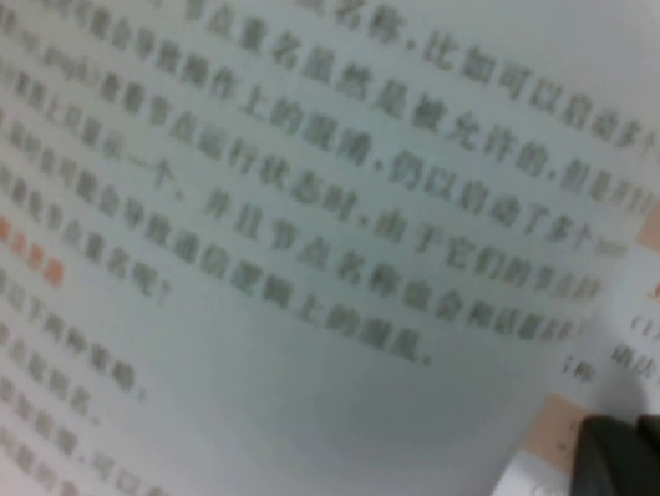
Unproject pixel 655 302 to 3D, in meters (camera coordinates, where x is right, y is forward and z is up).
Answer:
(0.055, 0.127, -0.009)

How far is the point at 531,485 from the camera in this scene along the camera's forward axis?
0.140 m

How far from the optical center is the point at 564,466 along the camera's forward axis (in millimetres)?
138

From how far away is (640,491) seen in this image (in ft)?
0.297

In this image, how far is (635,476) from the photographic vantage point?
94mm

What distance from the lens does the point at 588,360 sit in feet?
0.434

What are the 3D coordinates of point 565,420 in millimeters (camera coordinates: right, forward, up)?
(42, 136, -31)

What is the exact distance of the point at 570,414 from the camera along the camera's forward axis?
13.5 cm

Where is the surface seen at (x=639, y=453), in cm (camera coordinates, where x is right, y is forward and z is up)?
(4.1, 10.0, -2.7)

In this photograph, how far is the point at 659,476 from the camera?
94 millimetres

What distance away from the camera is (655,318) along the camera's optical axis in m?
0.128

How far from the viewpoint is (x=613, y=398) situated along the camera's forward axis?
0.133m
